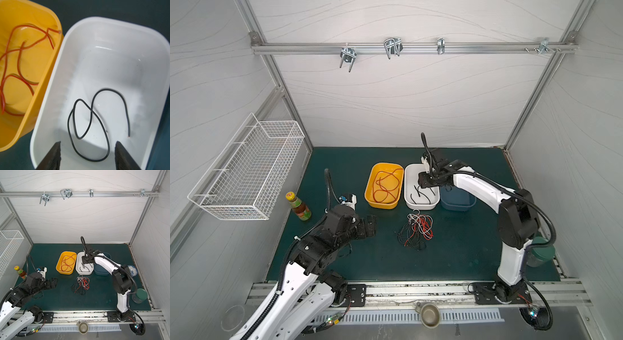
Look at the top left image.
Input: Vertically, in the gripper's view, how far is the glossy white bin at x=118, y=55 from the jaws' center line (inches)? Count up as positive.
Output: +1.9
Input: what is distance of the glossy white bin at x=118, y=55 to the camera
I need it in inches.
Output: 8.1
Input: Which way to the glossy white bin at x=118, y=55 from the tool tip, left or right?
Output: right
